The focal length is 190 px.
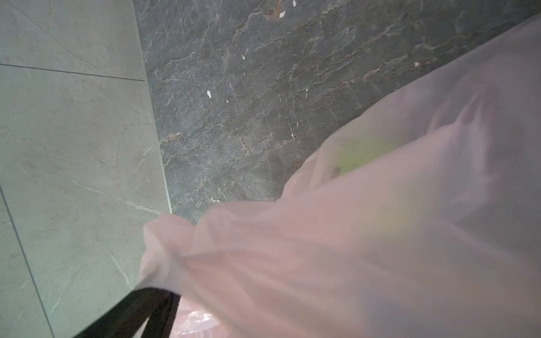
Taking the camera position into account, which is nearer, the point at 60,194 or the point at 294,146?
the point at 294,146

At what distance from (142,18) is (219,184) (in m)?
0.276

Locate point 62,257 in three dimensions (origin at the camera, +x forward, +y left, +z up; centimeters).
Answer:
(31.4, 34.5, -15.0)

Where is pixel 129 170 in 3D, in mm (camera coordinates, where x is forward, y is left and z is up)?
(389, 290, -17)

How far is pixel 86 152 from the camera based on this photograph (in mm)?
332

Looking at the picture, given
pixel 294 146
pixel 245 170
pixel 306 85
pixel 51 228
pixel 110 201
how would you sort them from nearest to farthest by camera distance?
pixel 306 85 → pixel 294 146 → pixel 245 170 → pixel 51 228 → pixel 110 201

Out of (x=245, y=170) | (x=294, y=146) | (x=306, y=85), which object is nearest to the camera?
(x=306, y=85)

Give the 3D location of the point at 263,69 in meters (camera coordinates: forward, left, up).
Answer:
(0.211, 0.008, 0.095)

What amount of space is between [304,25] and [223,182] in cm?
20.9

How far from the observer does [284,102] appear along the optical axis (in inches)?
8.11

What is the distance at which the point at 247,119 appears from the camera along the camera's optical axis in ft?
0.773

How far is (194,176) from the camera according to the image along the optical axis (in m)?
0.316

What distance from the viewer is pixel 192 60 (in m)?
0.263

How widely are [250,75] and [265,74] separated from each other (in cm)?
2.1

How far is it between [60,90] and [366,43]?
1.448 feet

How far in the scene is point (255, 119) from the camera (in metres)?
0.230

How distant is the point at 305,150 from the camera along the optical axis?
20.5 cm

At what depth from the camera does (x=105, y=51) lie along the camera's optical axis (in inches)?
13.69

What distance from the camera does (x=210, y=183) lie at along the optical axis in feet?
0.979

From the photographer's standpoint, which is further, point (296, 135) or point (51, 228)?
point (51, 228)

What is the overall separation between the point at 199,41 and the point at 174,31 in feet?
0.179

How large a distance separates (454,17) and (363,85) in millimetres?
65

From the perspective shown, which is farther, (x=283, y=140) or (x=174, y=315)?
(x=283, y=140)
